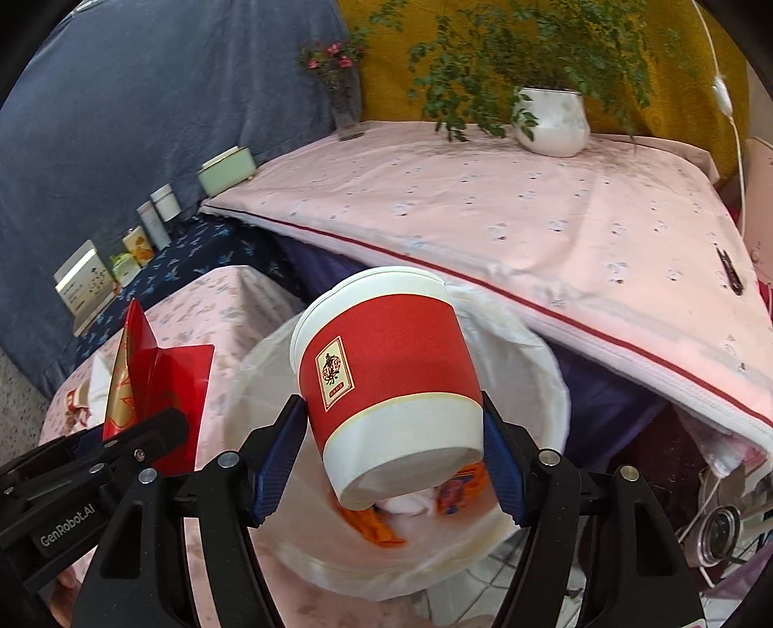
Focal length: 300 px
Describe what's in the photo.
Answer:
A black two-jaw gripper holds a red and white cup over a lined bin, with a pink cloth-covered surface and a potted plant behind it.
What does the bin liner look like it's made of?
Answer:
thin white plastic
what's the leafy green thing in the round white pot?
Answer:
a potted plant
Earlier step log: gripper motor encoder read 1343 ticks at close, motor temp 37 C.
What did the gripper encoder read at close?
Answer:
The gripper encoder read 1343 ticks at close.
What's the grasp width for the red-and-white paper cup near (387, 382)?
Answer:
About 6.2 centimetres.
